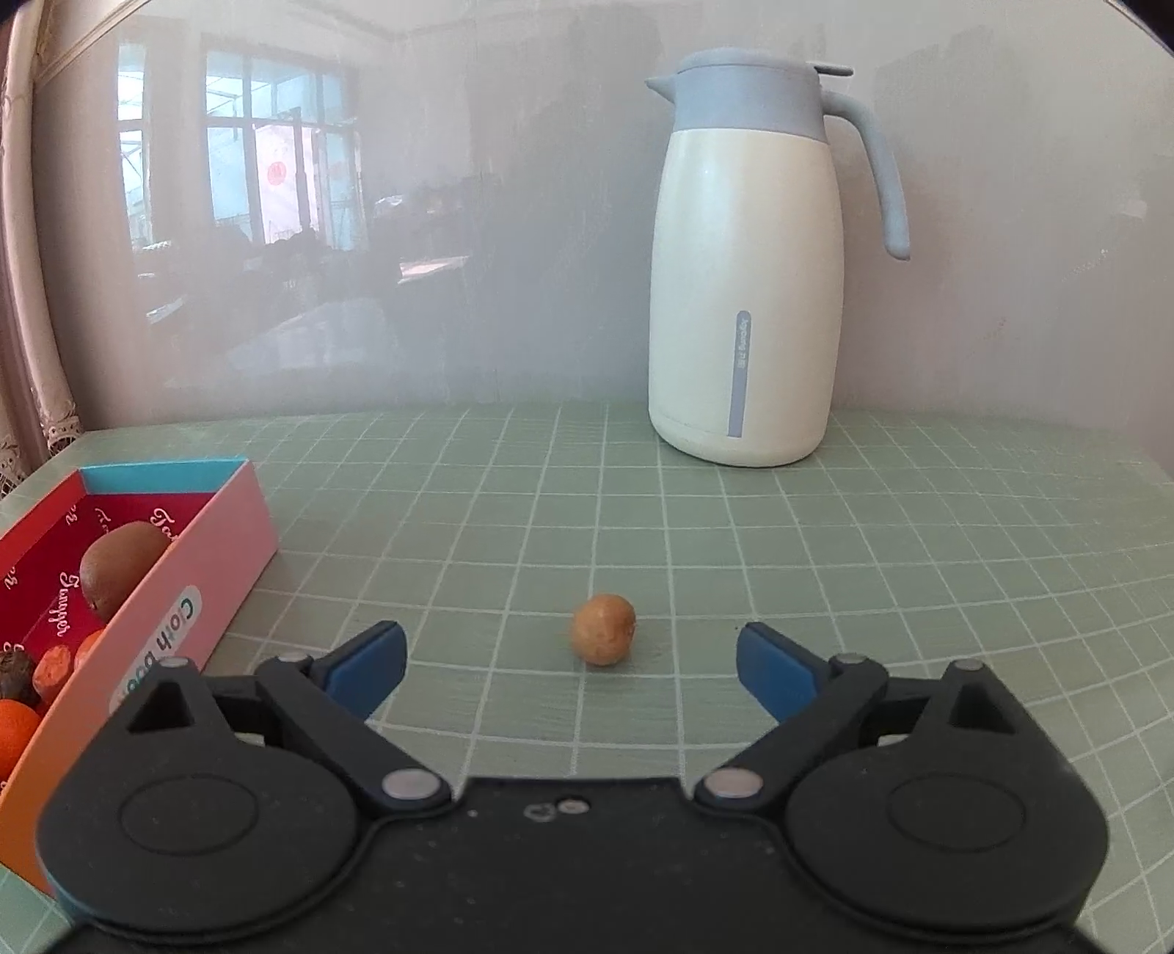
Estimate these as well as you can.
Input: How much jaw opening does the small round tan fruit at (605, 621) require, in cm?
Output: 2.3 cm.
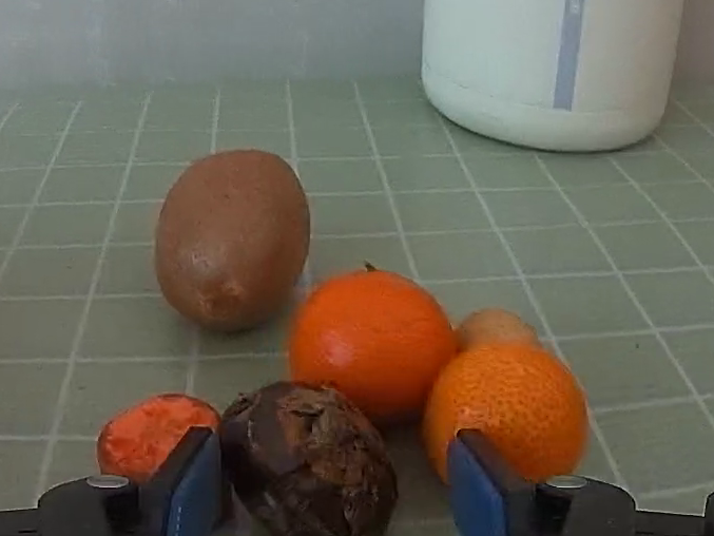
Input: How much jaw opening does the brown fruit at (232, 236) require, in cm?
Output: 4.4 cm.
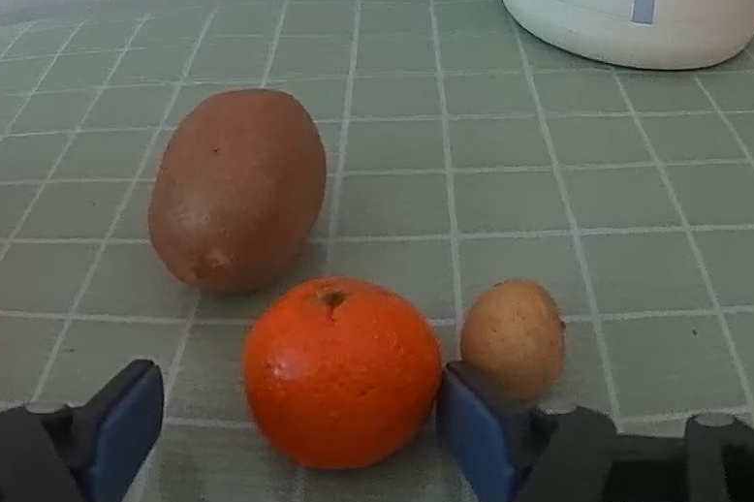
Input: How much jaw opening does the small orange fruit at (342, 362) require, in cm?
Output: 3.8 cm.
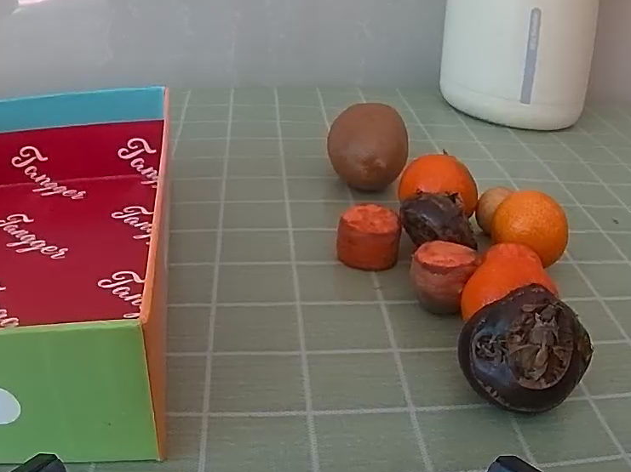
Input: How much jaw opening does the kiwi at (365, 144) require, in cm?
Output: 4.5 cm.
